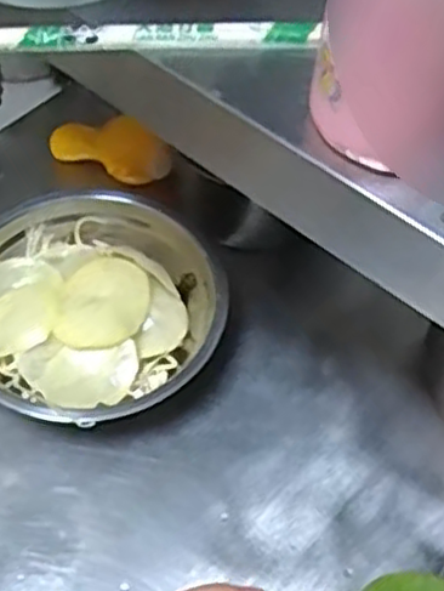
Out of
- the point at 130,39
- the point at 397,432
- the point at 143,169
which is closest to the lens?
the point at 130,39

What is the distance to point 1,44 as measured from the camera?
14.58 inches

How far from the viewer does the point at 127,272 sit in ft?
1.980

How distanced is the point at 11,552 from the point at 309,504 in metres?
0.197

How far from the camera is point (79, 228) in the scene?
0.647m

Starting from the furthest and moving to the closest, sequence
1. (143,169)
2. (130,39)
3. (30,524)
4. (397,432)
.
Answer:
1. (143,169)
2. (397,432)
3. (30,524)
4. (130,39)

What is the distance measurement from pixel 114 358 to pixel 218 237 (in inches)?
6.61

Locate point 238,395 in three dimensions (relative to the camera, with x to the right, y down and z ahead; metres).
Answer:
(0.012, 0.072, 0.608)

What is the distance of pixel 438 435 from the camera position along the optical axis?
601mm

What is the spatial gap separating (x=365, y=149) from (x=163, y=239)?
0.354 m

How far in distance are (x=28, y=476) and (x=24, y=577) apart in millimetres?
68

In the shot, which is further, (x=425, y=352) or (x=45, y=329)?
(x=425, y=352)

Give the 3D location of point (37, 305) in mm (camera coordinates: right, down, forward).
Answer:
(-130, 7, 582)

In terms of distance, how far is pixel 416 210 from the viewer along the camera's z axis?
0.329m

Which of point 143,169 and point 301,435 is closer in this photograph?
point 301,435

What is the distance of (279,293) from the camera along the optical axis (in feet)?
2.180

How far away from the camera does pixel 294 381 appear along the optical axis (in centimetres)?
61.5

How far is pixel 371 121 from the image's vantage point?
0.324 metres

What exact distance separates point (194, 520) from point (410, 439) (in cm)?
16.2

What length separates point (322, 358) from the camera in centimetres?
62.7

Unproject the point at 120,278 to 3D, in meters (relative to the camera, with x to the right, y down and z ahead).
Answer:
(-0.073, -0.012, 0.596)

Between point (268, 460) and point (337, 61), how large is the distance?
0.338 meters
